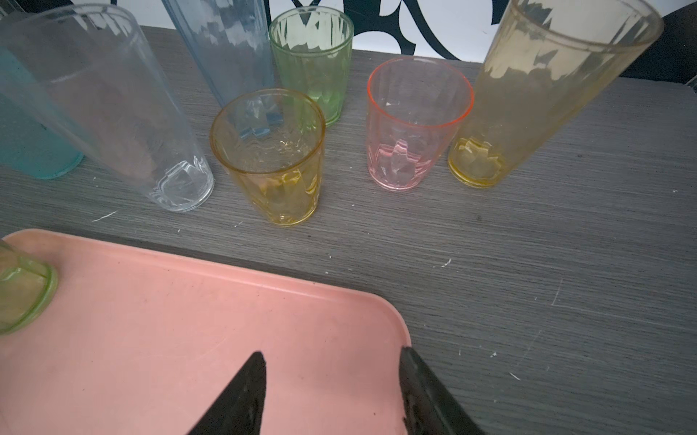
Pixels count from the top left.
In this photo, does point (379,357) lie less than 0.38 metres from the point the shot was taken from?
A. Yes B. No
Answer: A.
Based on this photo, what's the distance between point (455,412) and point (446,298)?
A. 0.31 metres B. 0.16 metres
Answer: B.
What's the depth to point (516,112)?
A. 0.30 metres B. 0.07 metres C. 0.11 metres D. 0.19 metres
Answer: D.
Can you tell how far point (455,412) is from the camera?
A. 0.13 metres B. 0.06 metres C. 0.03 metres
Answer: B.
